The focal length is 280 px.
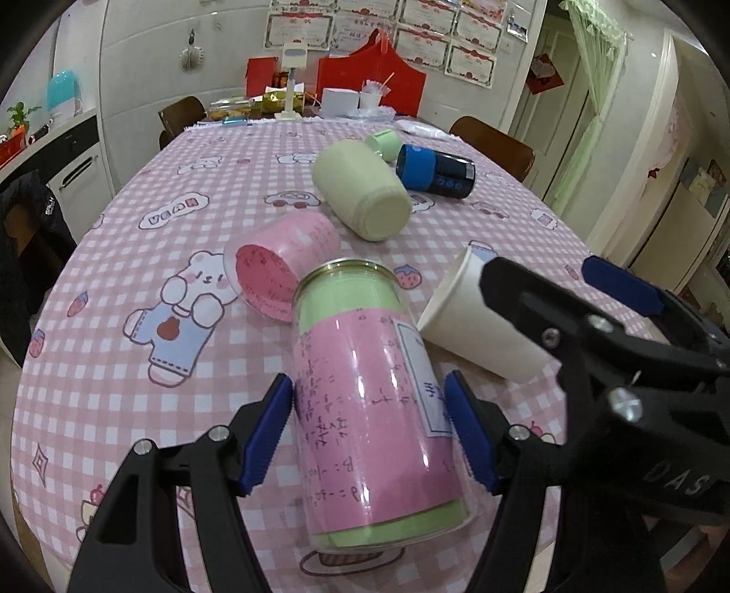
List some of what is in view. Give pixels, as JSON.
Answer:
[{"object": "glossy clear plastic cup", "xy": [369, 410]}]

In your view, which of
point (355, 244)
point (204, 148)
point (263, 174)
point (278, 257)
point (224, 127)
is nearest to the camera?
point (278, 257)

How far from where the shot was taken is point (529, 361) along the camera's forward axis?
0.162 meters

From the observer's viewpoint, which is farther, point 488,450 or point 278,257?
point 278,257

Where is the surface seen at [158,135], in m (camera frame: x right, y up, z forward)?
(-0.970, 0.791, 0.848)

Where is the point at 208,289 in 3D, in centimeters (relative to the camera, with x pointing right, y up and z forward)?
(-13.2, 1.3, 20.7)

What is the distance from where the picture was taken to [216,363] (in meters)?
0.167

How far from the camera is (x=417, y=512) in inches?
2.76

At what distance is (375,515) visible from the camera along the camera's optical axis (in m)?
0.070

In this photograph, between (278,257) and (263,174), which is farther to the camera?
(263,174)

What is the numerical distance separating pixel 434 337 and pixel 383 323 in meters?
0.066

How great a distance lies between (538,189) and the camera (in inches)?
74.69

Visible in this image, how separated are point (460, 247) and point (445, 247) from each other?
0.022 meters

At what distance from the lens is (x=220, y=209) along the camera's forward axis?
0.286 metres

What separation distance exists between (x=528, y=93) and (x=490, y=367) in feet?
8.324

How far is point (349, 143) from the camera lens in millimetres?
272

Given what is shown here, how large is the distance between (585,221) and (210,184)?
2.442 m

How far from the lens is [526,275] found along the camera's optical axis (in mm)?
76
